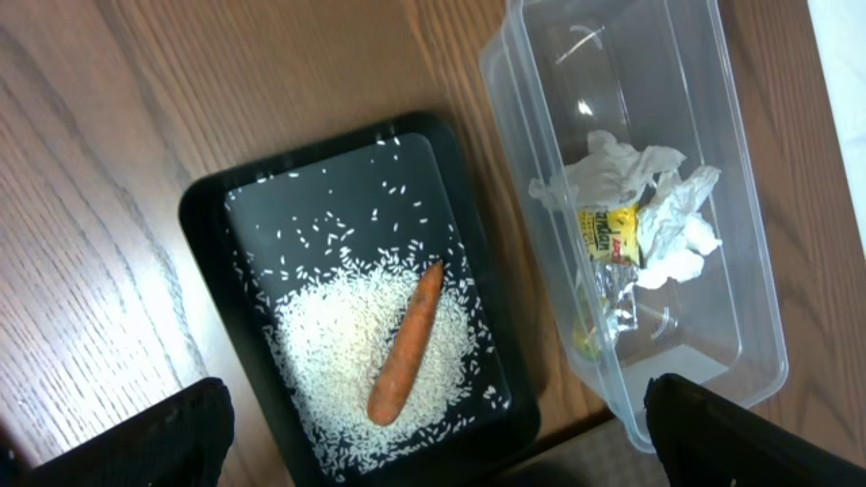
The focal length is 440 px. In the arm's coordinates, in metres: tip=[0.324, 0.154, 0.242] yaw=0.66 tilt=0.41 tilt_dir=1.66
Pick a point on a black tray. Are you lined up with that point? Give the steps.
Black tray: pixel (248, 202)
Where the gripper would land: (360, 251)
Error right in the picture ≈ -0.080 m
Error up in the picture ≈ 0.037 m
Picture right, in the arm's axes = (cos(yaw), sin(yaw)) = (cos(0.66), sin(0.66)) = (0.790, 0.613)
Picture up, in the arm's axes = (-sin(yaw), cos(yaw)) = (-0.613, 0.790)
Move = error right × picture right + error up × picture up = -0.080 × (0.790, 0.613) + 0.037 × (-0.613, 0.790) = (-0.086, -0.020) m
New position = tip + move = (0.324, 0.154) + (-0.086, -0.020) = (0.238, 0.134) m
Length of the move = √((-0.086)² + (-0.020)²) = 0.088 m
Lined up (within 0.02 m)? 0.088 ≥ 0.02, so no
